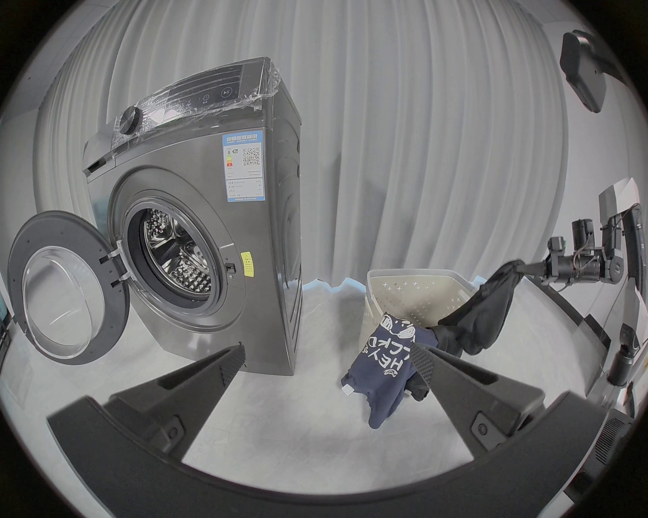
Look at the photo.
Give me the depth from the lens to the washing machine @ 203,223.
approximately 11.5 in
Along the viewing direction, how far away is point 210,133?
approximately 8.2 in
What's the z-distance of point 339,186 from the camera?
approximately 29.3 in
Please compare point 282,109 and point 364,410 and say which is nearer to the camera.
point 282,109
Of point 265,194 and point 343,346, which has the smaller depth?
point 265,194
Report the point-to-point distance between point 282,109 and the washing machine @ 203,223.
approximately 10.5 in
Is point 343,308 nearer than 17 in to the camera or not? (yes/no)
no
